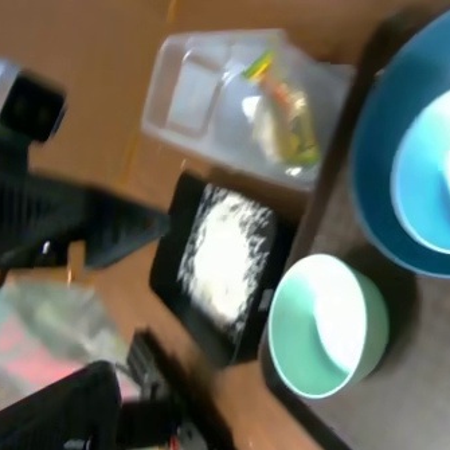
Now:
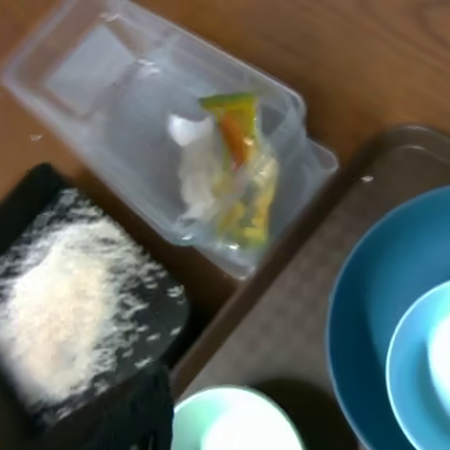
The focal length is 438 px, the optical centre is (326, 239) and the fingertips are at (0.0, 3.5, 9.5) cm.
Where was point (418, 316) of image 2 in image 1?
[418, 148]
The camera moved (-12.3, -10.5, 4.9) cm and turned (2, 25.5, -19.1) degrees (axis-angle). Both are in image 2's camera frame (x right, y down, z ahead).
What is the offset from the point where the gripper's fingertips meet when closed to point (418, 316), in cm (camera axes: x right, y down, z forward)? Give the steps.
Same point in image 1: (418, 148)
Lens distortion: small
Without the rotation = (418, 148) rotated by (-2, -25.5, 19.1) degrees = (246, 167)
Parallax in x = 246 - 418 = -172 px
Pixels from centre = 246 - 326 = -80 px
Depth = (focal length * move right - pixels from centre * move ahead) / parallax = (438 * (-12.3) - (-80) * 4.9) / (-172) = (-5387.4 - (-392)) / (-172) = -4995.4 / (-172) = 29.0 cm
Right of the camera = (x - centre x) * depth / focal length = (418 - 326) * 29.0 / 438 = 6.1 cm
Down from the camera = (y - centre y) * depth / focal length = (316 - 239) * 29.0 / 438 = 5.1 cm
Offset = (right, down, depth) - fingertips = (6.1, 5.1, 29.0) - (0.0, 3.5, 9.5) = (6.1, 1.6, 19.5) cm
Is that point where the fingertips would close? no
